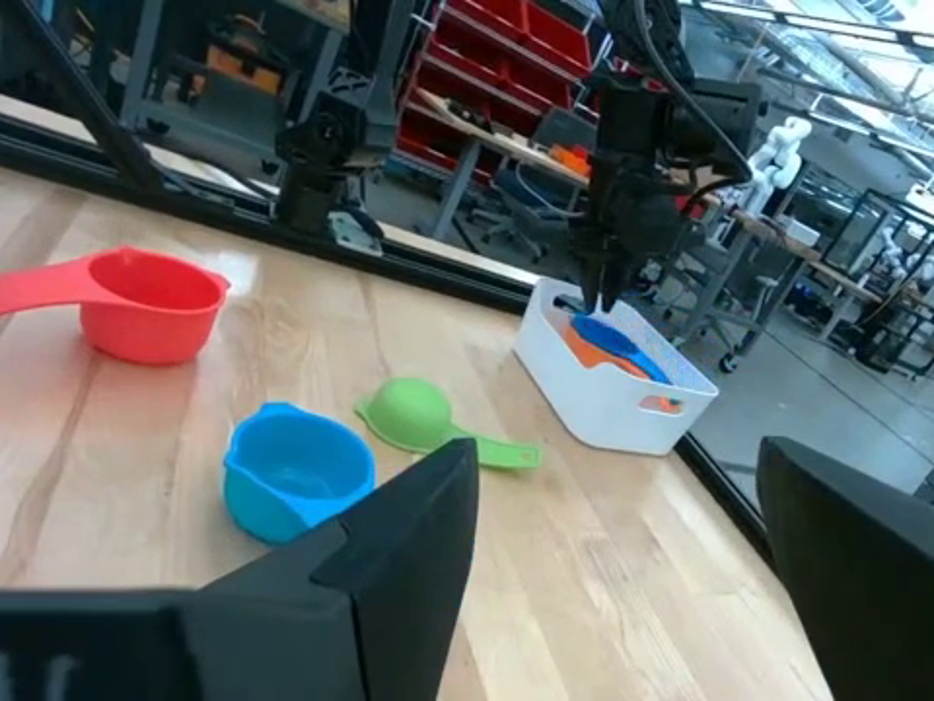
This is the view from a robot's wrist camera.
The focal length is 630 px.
hey which is nearer the gripper tips, the white basket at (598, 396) or the light blue cup at (300, 460)? Answer: The light blue cup
How far is the red cup at (156, 289) displaced sideways from the gripper fingers? Answer: 26.6 centimetres to the left
How far ahead of the fingertips, along the gripper's axis, is the red cup at (156, 289)? Answer: 29.3 centimetres
